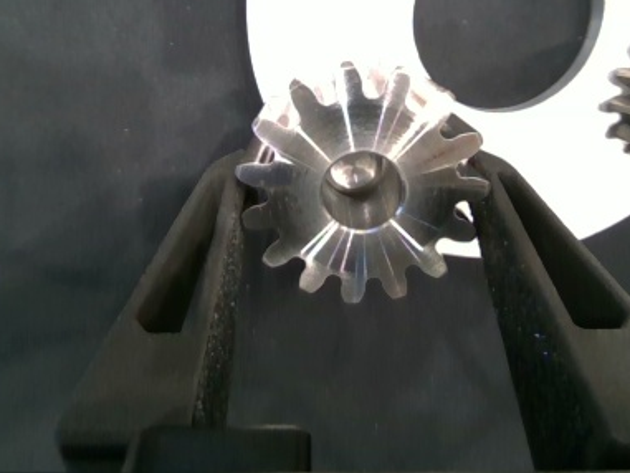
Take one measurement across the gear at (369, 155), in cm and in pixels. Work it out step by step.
True span ≈ 4.3 cm
Edges: (328, 277), (400, 69)
Apparent span = √((400 − 328)² + (277 − 69)²) = 220 px
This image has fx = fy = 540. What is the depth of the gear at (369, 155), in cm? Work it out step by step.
Depth = focal length × true span / apparent span = 540 × 4.3 / 220 = 10.6 cm
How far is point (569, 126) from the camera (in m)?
0.149
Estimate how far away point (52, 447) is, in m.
0.191
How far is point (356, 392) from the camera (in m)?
0.183
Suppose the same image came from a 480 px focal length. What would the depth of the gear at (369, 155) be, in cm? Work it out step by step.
Depth = focal length × true span / apparent span = 480 × 4.3 / 220 = 9.4 cm
